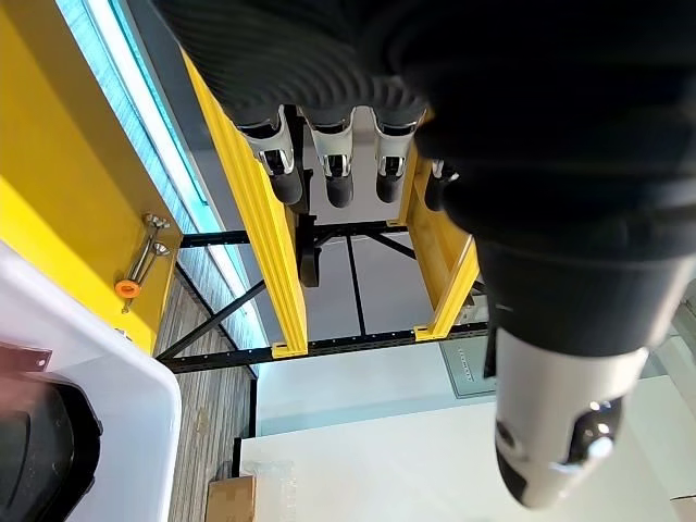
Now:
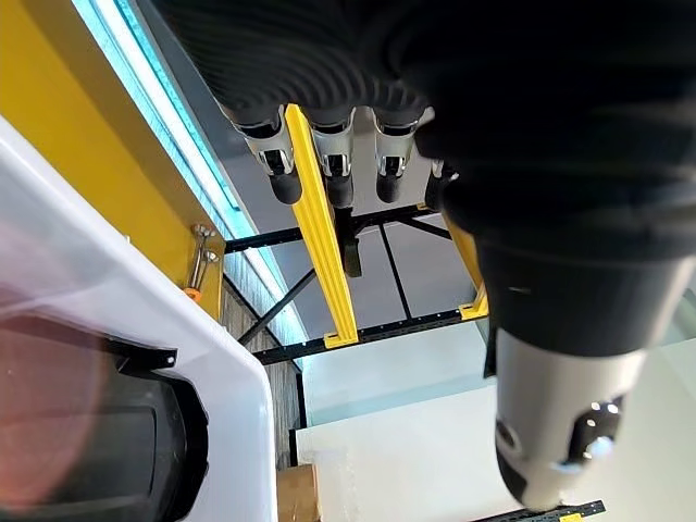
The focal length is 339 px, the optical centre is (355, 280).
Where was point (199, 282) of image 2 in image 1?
[142, 274]
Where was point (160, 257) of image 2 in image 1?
[99, 243]
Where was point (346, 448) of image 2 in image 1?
[292, 462]
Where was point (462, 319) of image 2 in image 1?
[416, 340]
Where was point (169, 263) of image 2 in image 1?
[109, 251]
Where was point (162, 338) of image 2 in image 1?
[32, 338]
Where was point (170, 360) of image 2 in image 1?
[40, 363]
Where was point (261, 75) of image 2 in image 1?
on the gripper
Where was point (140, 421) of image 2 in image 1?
[7, 428]
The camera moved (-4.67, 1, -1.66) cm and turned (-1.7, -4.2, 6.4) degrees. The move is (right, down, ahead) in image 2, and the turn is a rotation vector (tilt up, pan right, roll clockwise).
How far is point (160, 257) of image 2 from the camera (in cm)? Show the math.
In image 1: (99, 243)
Lens distortion: small
With the camera's turn undone = (99, 243) rotated by (1.7, 4.2, -6.4) degrees = (133, 261)
Disparity in x = 133 - 160 = -27 px
Pixels from centre = 133 - 355 = -222 px
Depth = (focal length * move right - pixels from centre * move ahead) / disparity = (339 * (-4.67) - (-222) * (-1.66)) / (-27) = (-1583.13 - 368.52) / (-27) = -1951.65 / (-27) = 72.3 cm
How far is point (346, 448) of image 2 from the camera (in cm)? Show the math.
In image 1: (292, 462)
Lens distortion: small
With the camera's turn undone = (292, 462) rotated by (1.7, 4.2, -6.4) degrees = (338, 452)
Disparity in x = 338 - 346 = -8 px, too small to triangulate
Depth by eye ~ 188.9 cm
